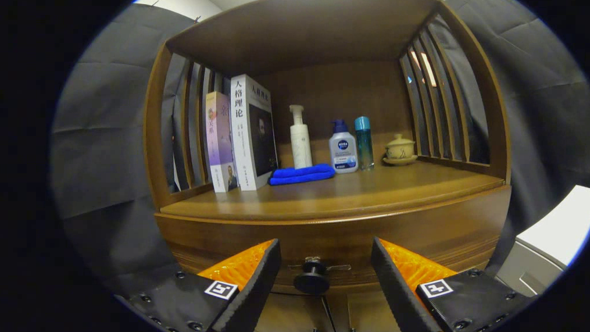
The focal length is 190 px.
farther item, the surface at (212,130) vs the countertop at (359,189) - The surface at (212,130)
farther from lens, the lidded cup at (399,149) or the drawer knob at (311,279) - The lidded cup
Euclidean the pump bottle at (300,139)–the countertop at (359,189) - 22 centimetres
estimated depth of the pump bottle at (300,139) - 44 centimetres
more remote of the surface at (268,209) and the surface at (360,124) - The surface at (360,124)
